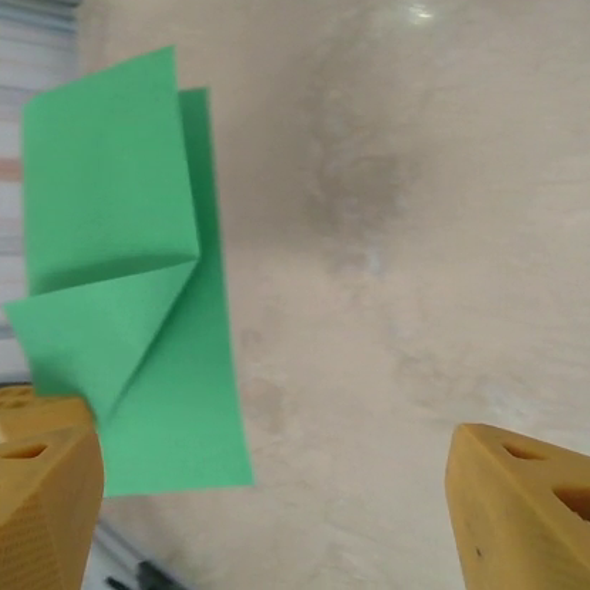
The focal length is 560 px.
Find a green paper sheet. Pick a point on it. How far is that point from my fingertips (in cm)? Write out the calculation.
Where the fingertips would meet: pixel (275, 450), depth ~ 9.4 cm
Green paper sheet: pixel (121, 326), depth ~ 23.9 cm
Ahead = object depth - fingertip depth = 23.9 - 9.4 = 14.5 cm
Right of the fingertips ~ -6.4 cm
Down from the fingertips ~ -0.1 cm
Distance = sqrt(ahead**2 + right**2 + down**2) = sqrt(14.5**2 + (-6.4)**2 + (-0.1)**2) = 15.8 cm
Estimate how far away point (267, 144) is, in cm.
43.6
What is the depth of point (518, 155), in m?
0.274
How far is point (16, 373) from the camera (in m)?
0.763
